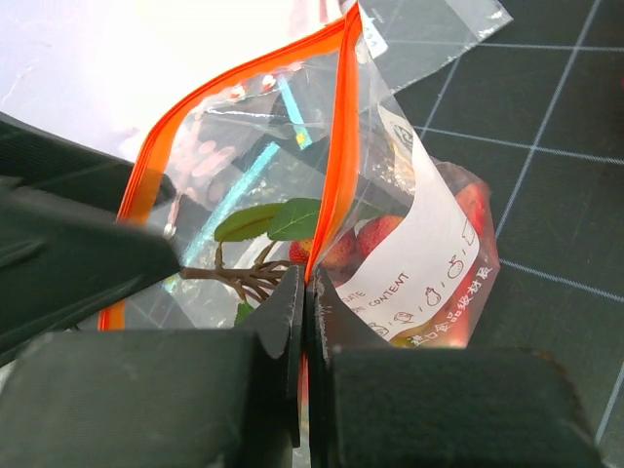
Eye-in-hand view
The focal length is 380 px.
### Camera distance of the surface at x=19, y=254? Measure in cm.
9.3 cm.

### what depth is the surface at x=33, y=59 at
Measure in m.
0.506 m.

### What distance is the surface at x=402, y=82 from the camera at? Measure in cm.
42.7 cm.

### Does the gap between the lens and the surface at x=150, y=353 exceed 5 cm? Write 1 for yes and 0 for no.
0

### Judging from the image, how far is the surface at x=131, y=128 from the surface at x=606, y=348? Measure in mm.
667 mm.

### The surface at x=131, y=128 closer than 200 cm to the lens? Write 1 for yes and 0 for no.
1

